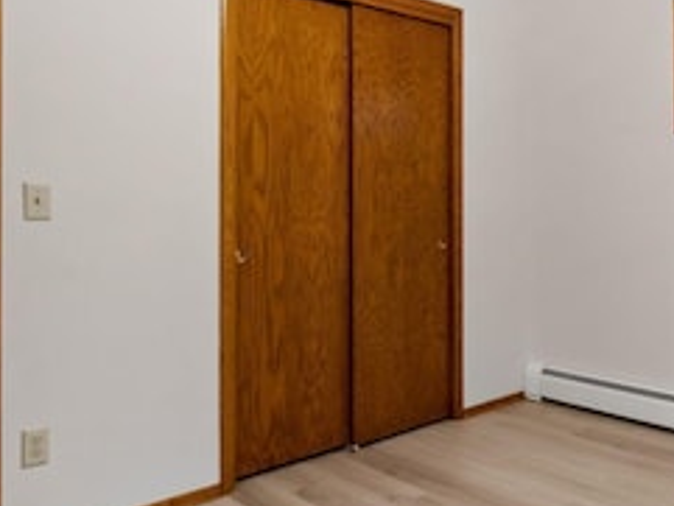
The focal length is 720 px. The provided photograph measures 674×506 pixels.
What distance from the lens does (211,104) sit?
271cm

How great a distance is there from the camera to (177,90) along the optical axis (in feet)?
8.65

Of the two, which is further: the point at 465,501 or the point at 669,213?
the point at 669,213

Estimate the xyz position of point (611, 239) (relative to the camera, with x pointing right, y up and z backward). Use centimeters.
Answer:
(139, 7, -342)

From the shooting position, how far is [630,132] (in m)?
3.29

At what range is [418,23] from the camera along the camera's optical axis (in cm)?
336

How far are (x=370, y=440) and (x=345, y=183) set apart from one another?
1153 millimetres

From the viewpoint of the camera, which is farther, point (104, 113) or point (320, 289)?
point (320, 289)

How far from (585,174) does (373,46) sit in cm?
127

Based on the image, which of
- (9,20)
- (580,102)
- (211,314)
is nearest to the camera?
(9,20)

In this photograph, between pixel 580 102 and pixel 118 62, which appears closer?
pixel 118 62

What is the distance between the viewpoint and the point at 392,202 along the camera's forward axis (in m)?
3.33

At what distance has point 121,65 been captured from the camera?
2520 mm

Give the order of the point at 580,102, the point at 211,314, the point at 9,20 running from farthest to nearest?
the point at 580,102 > the point at 211,314 > the point at 9,20

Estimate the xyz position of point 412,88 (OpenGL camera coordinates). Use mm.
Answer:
(381, 788, -3354)

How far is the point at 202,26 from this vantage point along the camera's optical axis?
267cm

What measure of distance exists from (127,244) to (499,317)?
77.6 inches

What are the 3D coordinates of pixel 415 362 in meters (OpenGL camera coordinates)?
(0.40, -0.51, -3.46)

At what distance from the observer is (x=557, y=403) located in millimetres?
3706

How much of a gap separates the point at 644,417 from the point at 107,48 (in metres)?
2.74

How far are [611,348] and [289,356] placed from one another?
1589mm

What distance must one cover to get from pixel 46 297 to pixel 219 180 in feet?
2.26

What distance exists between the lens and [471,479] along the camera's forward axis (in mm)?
2822
